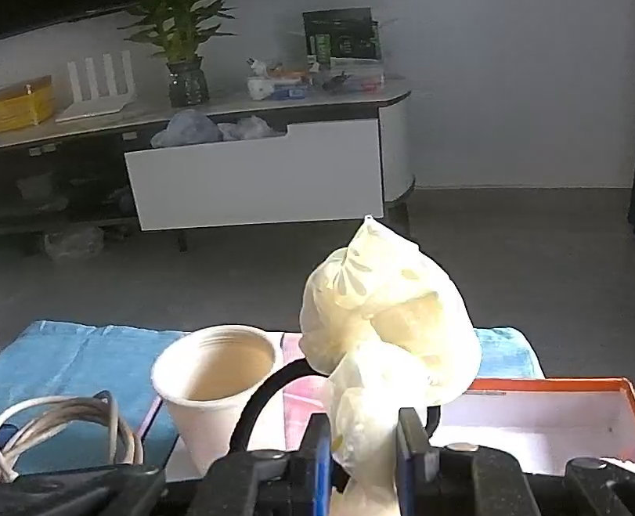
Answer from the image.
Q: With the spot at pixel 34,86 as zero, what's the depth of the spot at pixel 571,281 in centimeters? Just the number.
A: -25
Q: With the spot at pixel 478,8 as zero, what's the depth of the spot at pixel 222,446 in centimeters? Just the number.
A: -107
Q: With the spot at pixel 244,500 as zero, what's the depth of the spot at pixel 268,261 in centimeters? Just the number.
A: 146
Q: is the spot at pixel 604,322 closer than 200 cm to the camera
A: Yes
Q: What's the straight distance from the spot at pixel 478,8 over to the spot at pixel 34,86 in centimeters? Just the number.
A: 128
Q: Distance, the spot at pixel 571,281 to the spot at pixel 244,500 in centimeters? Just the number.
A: 137
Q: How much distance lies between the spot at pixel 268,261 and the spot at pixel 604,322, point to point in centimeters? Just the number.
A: 85
